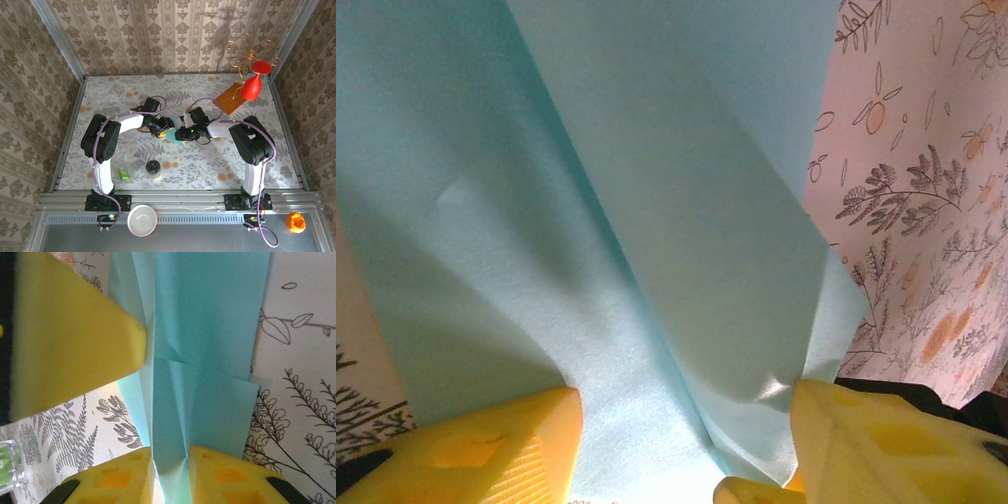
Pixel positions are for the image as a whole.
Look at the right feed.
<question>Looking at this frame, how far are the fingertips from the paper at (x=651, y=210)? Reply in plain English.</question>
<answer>Straight-line range from the fingertips to the paper at (x=651, y=210): 46 mm.</answer>
